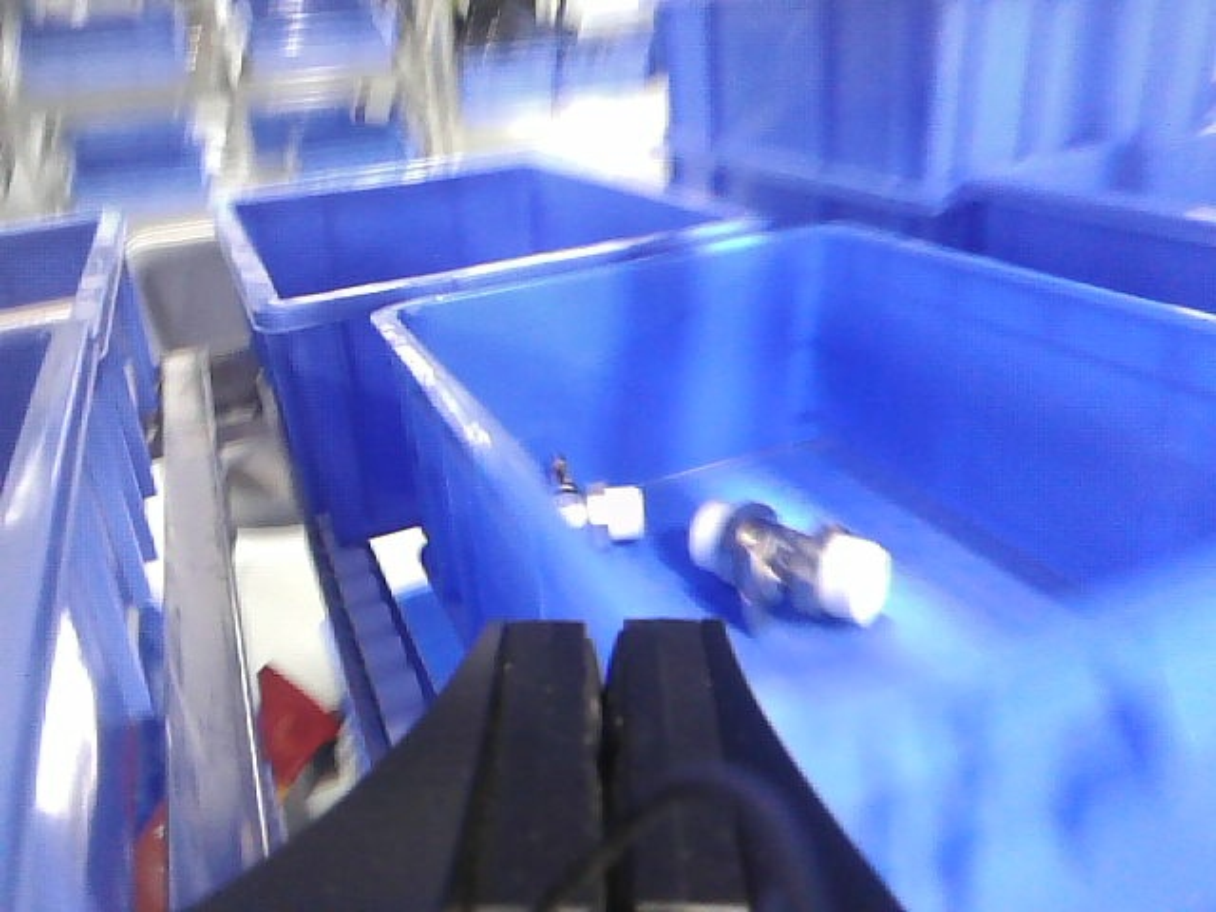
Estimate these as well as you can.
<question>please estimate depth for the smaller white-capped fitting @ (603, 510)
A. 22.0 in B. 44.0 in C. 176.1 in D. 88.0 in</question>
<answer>A</answer>
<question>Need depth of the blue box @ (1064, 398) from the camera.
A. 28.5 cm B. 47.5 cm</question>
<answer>B</answer>
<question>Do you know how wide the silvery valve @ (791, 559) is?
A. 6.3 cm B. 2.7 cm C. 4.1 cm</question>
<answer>C</answer>
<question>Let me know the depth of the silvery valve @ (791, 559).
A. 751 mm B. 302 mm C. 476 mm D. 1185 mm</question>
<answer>C</answer>
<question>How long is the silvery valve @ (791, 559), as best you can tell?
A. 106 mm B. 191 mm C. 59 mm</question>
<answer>A</answer>
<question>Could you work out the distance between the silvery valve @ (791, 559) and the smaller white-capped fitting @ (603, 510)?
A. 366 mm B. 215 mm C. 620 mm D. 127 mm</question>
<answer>D</answer>
